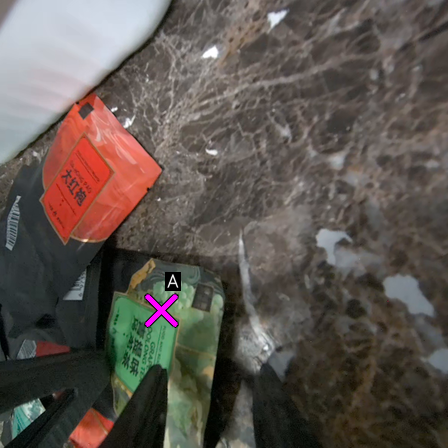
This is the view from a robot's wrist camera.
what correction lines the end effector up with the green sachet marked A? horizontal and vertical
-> Left: 0.8 inches / up: 0.5 inches.
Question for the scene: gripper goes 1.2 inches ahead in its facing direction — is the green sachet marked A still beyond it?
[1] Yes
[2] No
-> [2] No
